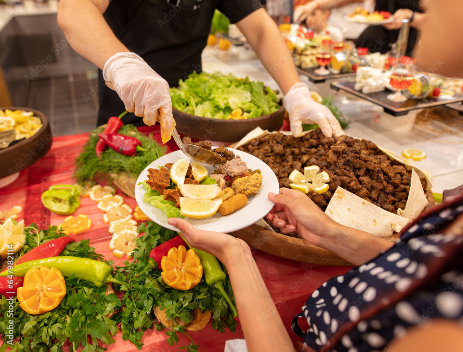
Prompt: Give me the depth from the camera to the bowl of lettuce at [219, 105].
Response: 105.6 cm

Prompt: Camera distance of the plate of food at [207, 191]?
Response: 68.3 cm

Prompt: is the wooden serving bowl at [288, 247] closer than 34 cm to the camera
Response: No

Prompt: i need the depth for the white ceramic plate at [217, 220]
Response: 64.8 cm

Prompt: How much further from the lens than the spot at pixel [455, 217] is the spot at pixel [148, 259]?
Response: 22.0 cm

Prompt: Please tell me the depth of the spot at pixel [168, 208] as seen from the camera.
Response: 64.5 cm

